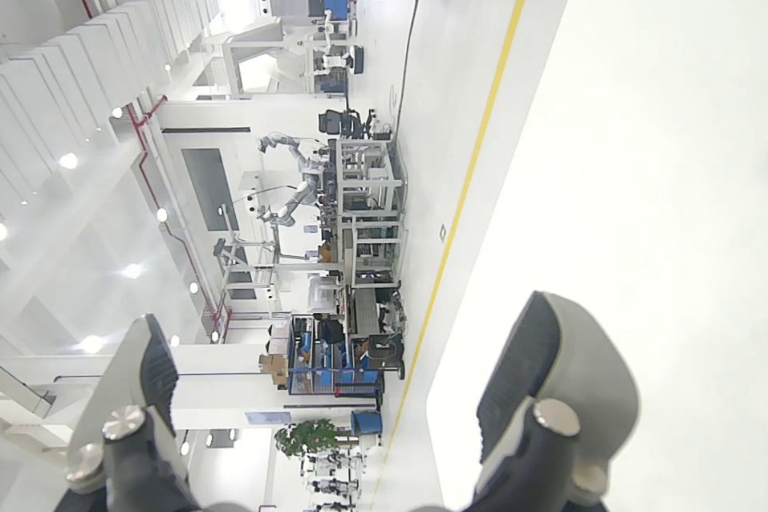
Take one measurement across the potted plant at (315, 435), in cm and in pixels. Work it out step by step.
Physical span: about 114.2 cm
Edge pixels: (276, 443), (338, 431)
Span in the image = sqrt((338 - 276)^2 + (443 - 431)^2) = 63 px
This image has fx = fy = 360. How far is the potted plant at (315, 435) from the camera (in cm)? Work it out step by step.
Depth = focal length * physical span / span in the image = 360 * 114.2 / 63 = 652.6 cm
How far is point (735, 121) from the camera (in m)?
0.225
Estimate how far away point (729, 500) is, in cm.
23.2
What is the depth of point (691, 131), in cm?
25.4
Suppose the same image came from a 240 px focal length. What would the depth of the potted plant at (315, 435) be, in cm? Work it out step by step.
Depth = focal length * physical span / span in the image = 240 * 114.2 / 63 = 435.0 cm
